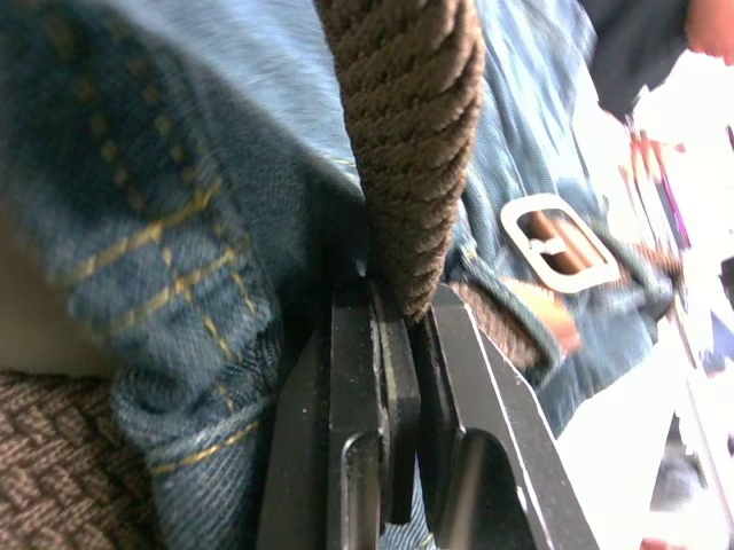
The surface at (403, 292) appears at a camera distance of 2.9 inches.
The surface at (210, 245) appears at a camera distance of 2.5 inches.
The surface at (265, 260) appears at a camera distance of 2.8 inches.
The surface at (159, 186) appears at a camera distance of 2.3 inches.
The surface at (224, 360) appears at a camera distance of 2.5 inches.
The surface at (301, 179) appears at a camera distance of 3.0 inches.
